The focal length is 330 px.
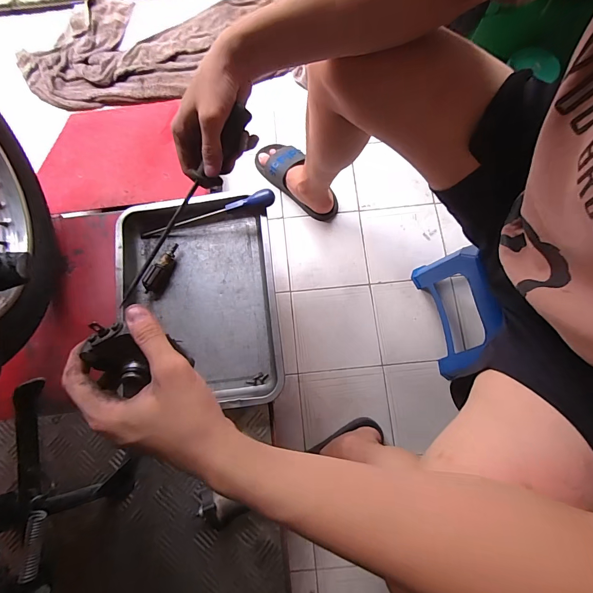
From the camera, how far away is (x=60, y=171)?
780 mm

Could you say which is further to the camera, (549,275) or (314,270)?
(314,270)

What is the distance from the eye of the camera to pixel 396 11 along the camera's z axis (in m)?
0.320

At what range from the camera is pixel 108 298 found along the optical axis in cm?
68.1

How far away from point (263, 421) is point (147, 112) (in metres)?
0.884

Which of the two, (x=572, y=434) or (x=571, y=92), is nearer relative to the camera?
(x=571, y=92)

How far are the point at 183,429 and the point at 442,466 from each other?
0.735 feet

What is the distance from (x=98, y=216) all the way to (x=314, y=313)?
1.692 ft

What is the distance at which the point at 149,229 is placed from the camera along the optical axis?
2.166 feet

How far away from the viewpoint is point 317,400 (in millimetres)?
762

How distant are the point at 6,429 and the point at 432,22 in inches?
35.08

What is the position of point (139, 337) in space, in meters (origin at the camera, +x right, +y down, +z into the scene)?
(-0.108, 0.029, 0.230)

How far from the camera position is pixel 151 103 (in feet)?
3.106

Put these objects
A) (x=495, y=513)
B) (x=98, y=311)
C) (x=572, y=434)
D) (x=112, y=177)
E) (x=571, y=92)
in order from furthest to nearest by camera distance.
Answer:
(x=112, y=177) → (x=98, y=311) → (x=572, y=434) → (x=571, y=92) → (x=495, y=513)

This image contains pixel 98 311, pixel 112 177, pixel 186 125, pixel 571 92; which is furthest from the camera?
pixel 112 177

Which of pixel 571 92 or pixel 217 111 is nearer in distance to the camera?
pixel 571 92

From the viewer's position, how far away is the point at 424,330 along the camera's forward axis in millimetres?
793

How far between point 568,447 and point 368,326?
53.2cm

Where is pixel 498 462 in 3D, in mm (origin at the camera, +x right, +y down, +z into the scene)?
(169, 139, 280)

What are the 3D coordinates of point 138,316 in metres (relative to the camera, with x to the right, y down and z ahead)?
(-0.112, 0.014, 0.236)

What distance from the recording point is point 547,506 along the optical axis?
21.2 cm

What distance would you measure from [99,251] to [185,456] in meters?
0.613

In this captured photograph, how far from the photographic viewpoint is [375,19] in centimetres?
32.3
